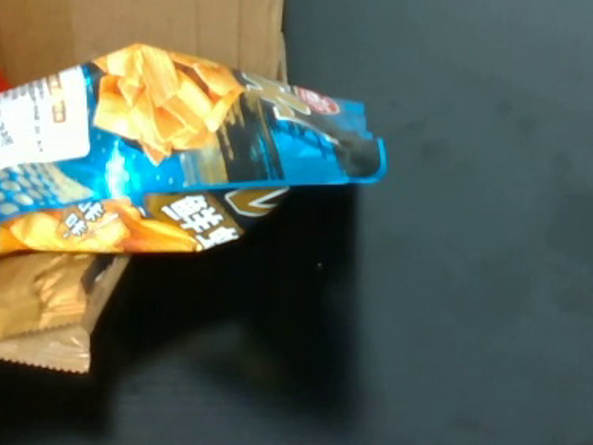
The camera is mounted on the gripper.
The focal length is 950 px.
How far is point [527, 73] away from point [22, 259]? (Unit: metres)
Around 0.296 m.

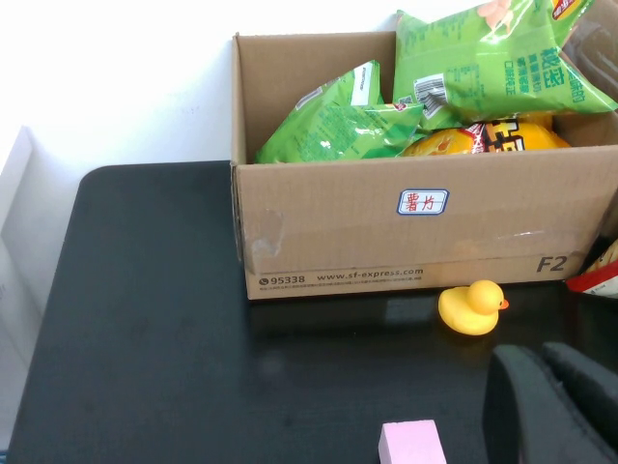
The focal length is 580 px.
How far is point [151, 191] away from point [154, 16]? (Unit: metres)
Around 0.177 m.

